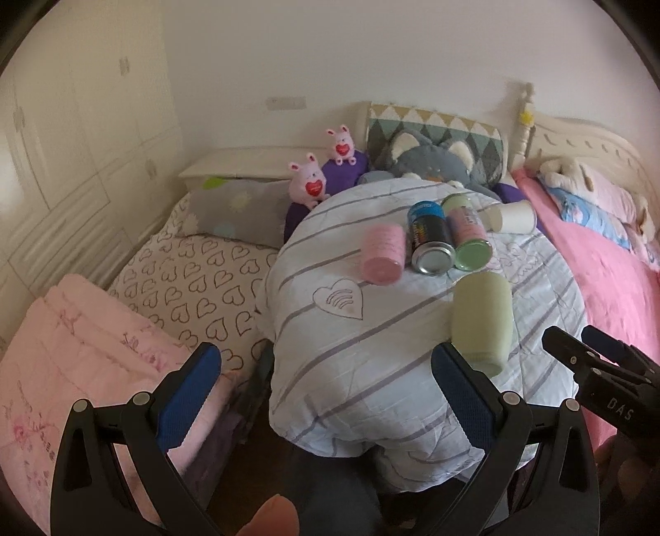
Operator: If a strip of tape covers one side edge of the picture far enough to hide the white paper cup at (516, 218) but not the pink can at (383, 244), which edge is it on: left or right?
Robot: Right
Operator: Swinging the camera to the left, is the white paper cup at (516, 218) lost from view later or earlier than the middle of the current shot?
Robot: Earlier
